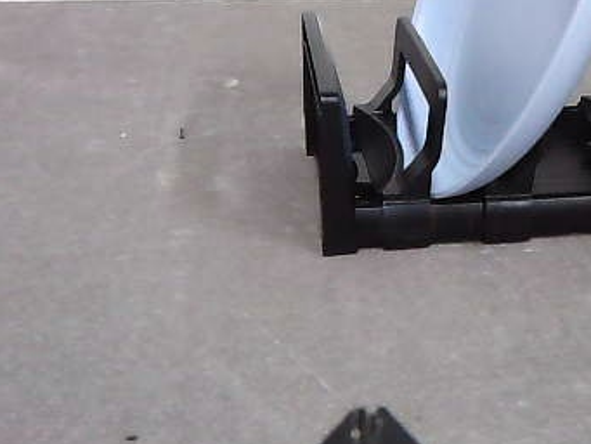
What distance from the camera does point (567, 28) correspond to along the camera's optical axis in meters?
0.285

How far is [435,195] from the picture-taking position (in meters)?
0.366

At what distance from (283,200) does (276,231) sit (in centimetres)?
3.1

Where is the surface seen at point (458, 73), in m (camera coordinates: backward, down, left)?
(-0.426, -0.080, -0.088)

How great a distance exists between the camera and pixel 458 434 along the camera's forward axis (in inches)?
10.67

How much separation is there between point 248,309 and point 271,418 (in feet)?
0.214

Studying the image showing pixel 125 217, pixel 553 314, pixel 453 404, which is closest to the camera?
pixel 453 404

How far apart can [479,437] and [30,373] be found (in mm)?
170

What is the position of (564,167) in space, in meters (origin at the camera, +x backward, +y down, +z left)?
(-0.431, -0.031, -0.150)

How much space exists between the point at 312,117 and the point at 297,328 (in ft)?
0.497

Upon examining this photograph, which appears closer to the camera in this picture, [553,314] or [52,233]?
[553,314]

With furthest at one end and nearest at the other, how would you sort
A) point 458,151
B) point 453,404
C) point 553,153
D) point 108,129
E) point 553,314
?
1. point 108,129
2. point 553,153
3. point 458,151
4. point 553,314
5. point 453,404

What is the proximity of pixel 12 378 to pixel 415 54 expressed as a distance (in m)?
0.229

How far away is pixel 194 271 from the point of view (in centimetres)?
36.1

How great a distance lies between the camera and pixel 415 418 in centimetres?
27.9

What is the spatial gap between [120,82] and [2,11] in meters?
0.194

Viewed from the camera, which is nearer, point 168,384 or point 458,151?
point 168,384

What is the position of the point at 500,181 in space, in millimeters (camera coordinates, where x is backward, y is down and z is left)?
(-378, -20, -99)

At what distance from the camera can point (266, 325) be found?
32.7 cm

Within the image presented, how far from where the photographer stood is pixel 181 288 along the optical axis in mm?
351

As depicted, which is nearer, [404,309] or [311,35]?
[404,309]

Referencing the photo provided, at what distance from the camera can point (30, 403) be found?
0.960 feet

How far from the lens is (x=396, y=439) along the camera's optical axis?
0.375 feet
